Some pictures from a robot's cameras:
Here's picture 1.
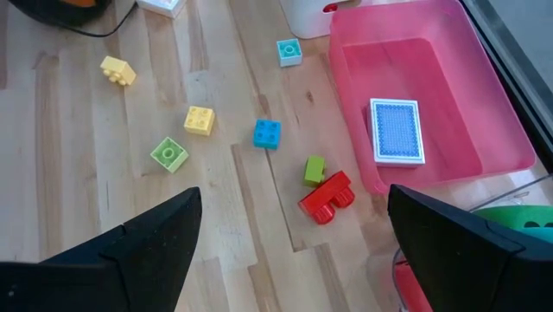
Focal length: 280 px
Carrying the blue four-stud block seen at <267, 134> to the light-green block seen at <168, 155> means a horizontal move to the left in the frame.
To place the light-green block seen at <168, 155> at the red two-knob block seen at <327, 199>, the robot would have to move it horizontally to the right in the image.
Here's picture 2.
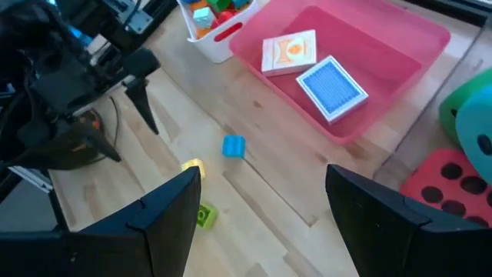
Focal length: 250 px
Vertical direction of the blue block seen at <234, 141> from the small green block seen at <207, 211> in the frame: up
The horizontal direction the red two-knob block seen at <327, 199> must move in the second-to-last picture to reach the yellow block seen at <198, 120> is left.
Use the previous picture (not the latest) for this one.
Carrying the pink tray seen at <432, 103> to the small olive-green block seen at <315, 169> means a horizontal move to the left in the frame.
